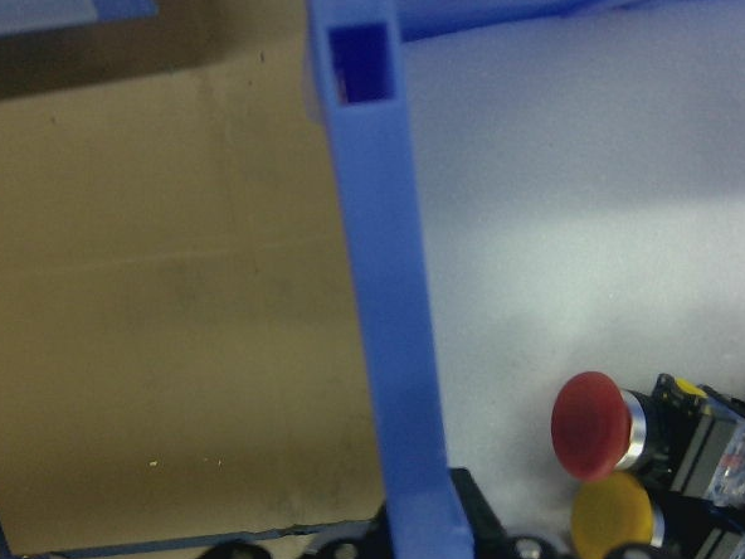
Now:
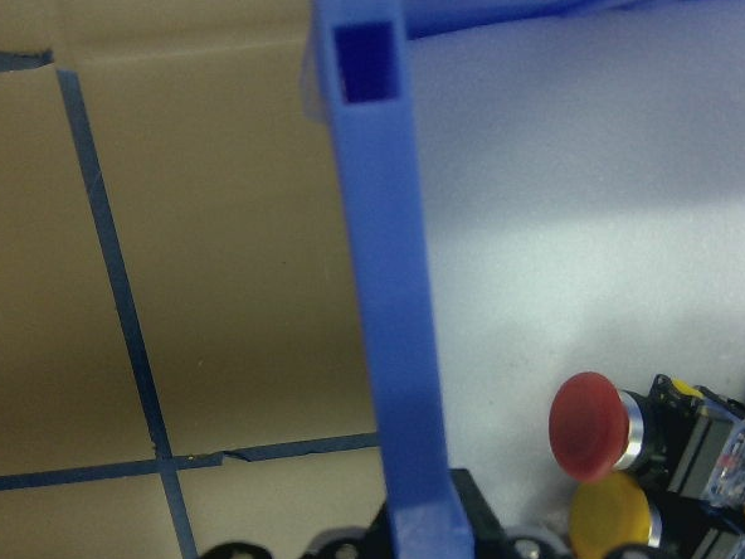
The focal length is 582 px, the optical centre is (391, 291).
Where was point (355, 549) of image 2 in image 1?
on the gripper
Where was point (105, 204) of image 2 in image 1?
out of view
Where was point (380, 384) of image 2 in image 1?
moved
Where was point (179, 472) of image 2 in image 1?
out of view
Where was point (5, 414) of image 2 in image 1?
out of view
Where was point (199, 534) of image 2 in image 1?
out of view
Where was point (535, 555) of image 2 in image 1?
on the gripper
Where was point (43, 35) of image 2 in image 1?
out of view
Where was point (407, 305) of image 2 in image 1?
moved
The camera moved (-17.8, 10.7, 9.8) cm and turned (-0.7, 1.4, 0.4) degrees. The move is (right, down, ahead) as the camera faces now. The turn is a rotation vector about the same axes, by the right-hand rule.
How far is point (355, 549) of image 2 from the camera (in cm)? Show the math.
Match in image 1: it moves with the camera, so can't triangulate
Depth ≈ 11.2 cm
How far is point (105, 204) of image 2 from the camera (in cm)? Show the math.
Match in image 1: out of view, so can't triangulate
Depth ≈ 31.4 cm
